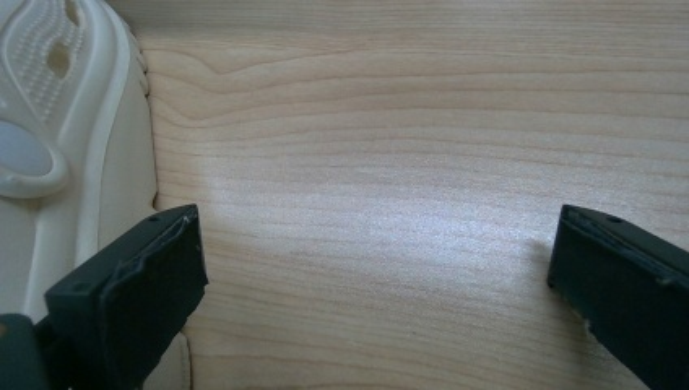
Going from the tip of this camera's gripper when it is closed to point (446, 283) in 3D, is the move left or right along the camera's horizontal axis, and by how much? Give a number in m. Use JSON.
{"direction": "right", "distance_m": 0.022}

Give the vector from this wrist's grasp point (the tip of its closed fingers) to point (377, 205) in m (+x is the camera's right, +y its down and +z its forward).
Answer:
(0.003, -0.003, 0.007)

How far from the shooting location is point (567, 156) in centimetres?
11.2

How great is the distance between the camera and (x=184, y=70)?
0.540 ft

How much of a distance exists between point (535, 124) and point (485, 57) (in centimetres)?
3.3

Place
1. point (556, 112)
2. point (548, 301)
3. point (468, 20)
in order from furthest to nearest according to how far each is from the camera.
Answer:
point (468, 20) → point (556, 112) → point (548, 301)

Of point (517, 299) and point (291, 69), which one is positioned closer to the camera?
point (517, 299)

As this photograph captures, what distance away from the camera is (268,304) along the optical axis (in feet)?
0.373

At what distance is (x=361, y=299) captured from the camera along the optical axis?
0.108 m

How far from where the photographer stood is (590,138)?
113 millimetres

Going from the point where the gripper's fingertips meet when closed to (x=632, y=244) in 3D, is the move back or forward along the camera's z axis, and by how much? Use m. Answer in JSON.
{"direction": "back", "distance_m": 0.047}

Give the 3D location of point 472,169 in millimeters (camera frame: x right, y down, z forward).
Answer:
(42, -8, 117)

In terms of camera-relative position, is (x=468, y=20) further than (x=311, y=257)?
Yes

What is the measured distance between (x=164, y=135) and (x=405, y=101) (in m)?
0.102

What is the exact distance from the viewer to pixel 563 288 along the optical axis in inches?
3.29

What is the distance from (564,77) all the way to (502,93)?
2.1 cm

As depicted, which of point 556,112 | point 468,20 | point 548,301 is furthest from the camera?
point 468,20

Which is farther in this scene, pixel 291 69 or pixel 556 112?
pixel 291 69

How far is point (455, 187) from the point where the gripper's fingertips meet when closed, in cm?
2.9

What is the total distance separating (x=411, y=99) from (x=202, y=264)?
0.304ft

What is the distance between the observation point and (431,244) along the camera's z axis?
0.110 meters

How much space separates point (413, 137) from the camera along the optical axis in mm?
126

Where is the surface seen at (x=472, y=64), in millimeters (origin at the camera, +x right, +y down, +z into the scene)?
(48, -49, 133)

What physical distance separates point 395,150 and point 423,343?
0.064m

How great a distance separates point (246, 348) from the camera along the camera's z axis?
0.110 meters

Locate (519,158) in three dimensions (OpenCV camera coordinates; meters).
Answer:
(0.057, -0.012, 0.115)
